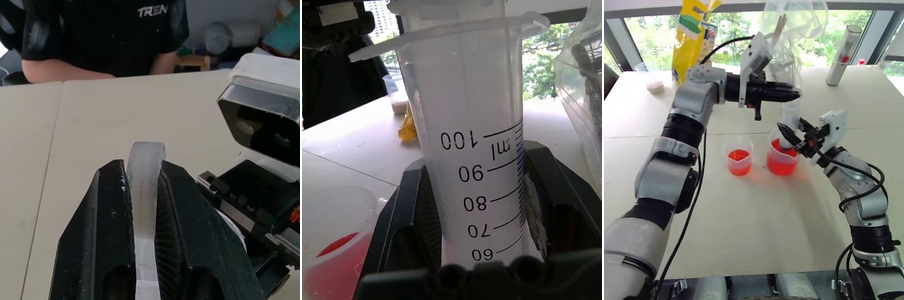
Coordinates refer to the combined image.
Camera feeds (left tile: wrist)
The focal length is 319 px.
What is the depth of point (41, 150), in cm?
46.0
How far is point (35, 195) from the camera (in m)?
0.388
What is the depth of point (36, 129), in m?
0.506
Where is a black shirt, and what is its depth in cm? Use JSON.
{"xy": [105, 12], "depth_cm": 79.5}
